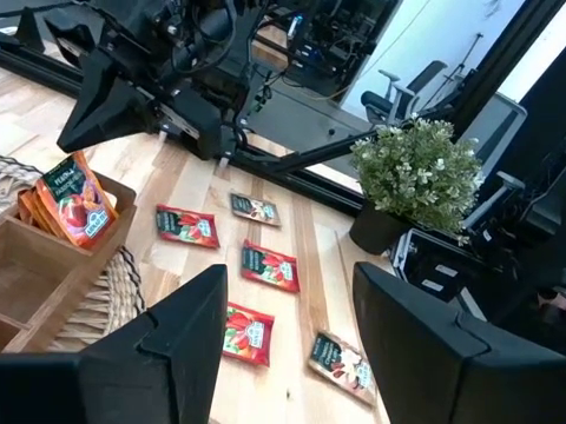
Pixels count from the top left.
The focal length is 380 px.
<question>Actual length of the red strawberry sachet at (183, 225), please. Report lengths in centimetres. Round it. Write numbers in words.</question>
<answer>Eight centimetres</answer>
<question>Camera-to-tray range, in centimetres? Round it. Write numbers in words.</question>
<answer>Thirty centimetres</answer>
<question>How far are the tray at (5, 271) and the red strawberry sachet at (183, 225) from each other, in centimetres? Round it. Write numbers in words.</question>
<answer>Twenty centimetres</answer>
